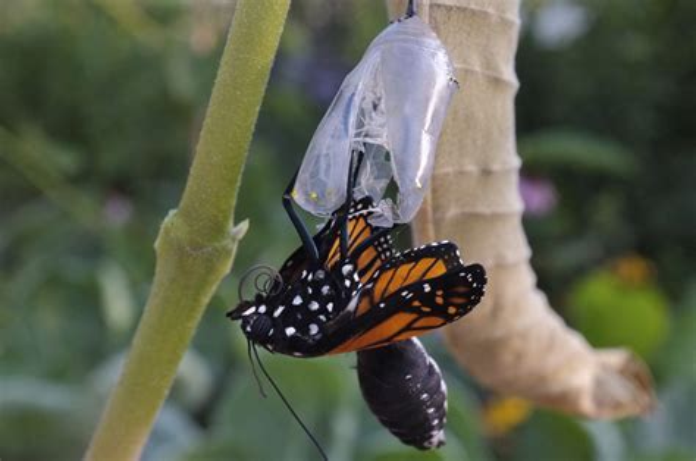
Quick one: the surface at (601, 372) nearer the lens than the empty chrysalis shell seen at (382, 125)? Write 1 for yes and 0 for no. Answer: 0
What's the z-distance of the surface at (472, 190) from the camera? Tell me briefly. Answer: About 20.5 cm from the camera.
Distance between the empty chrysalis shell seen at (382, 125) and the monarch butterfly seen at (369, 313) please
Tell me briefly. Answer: ~2.2 cm
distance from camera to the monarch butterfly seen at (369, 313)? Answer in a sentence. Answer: That's 19.2 cm.
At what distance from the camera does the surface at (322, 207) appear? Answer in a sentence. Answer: That's 19.8 cm.
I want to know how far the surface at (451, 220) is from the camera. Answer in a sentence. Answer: It's about 20.7 cm away.
